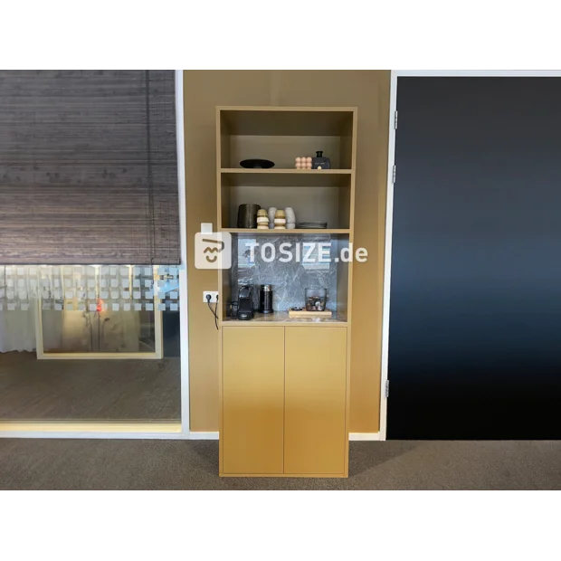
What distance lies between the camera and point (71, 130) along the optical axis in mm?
2176

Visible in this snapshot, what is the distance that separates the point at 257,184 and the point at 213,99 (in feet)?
2.08

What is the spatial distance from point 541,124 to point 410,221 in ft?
3.45

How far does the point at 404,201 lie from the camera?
87.7 inches

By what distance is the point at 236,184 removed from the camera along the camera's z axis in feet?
7.03

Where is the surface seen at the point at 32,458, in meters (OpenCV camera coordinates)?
(-1.66, 1.18, 2.21)

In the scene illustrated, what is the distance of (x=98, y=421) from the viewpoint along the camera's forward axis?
8.16ft

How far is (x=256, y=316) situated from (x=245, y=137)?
1161 millimetres

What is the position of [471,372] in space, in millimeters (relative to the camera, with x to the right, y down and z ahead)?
(1356, 651, 2352)

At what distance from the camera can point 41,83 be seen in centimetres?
213

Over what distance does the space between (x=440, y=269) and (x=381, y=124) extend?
105 centimetres

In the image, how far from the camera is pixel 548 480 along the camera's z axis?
6.64ft

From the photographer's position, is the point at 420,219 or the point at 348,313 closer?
the point at 348,313

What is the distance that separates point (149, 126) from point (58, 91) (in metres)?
0.62

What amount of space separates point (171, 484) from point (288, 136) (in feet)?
7.46

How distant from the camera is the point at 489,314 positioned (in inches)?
90.5

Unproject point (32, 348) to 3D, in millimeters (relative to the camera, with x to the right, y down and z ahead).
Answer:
(-1868, 514, 2496)

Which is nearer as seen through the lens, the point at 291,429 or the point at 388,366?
the point at 291,429

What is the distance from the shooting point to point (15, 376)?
258cm

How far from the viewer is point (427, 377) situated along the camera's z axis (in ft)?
7.73

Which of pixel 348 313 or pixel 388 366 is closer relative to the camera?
pixel 348 313
